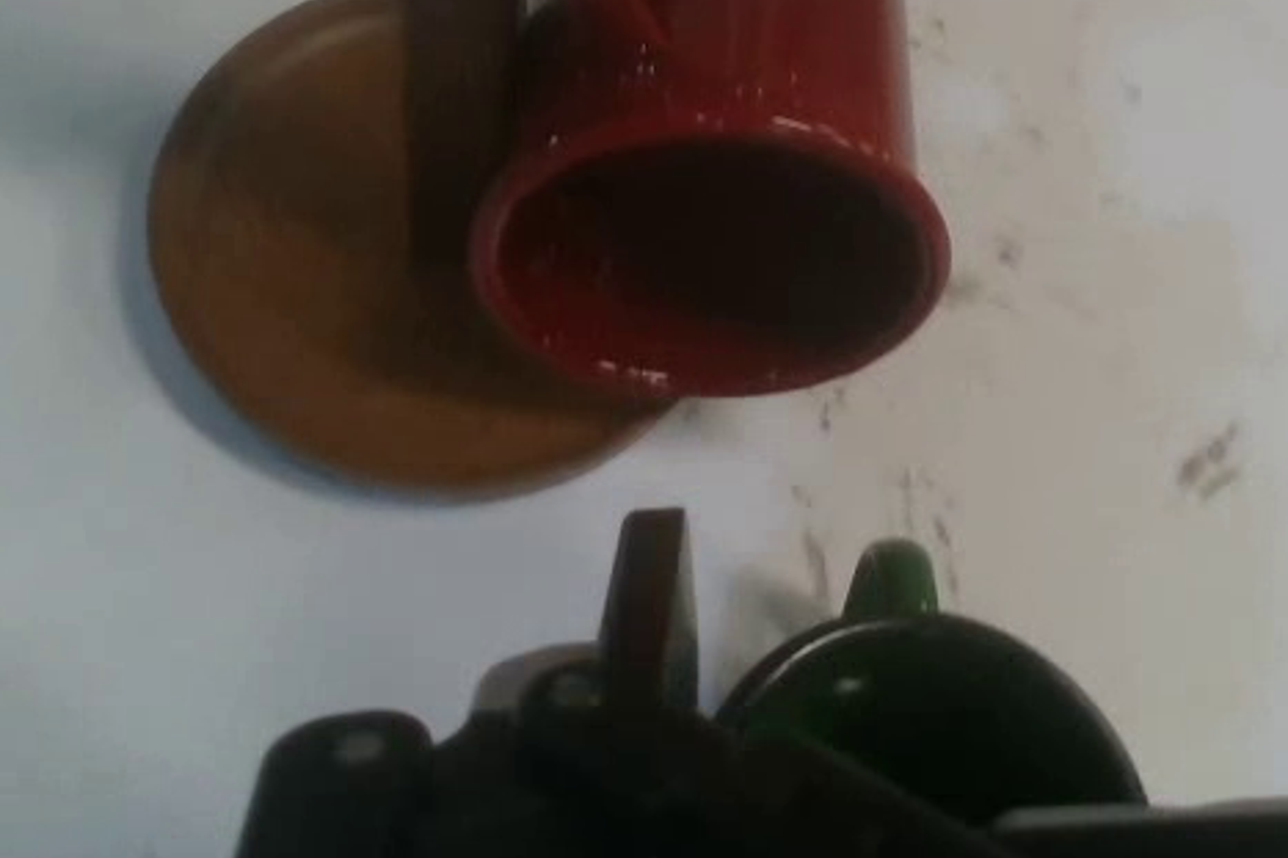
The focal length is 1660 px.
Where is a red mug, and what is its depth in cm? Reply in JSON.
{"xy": [710, 222], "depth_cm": 39.7}
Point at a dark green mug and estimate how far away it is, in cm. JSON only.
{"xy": [930, 699], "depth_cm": 32.5}
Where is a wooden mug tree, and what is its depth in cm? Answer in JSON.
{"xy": [324, 166], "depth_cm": 42.1}
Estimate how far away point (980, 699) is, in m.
0.321
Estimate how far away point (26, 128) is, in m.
0.425
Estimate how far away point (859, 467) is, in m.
0.421
